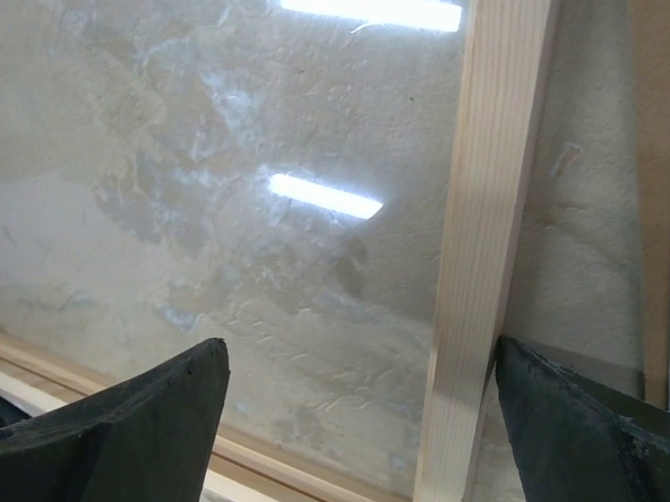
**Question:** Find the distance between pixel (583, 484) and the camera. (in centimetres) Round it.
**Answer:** ~8 cm

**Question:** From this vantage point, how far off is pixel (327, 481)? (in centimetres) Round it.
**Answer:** ~21 cm

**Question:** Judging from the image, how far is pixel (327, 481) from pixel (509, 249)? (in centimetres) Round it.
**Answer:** ~14 cm

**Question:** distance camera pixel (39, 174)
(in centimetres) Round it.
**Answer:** ~23 cm

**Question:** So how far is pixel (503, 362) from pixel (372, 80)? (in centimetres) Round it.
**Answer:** ~9 cm

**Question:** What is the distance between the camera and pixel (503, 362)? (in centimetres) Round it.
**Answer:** ~14 cm

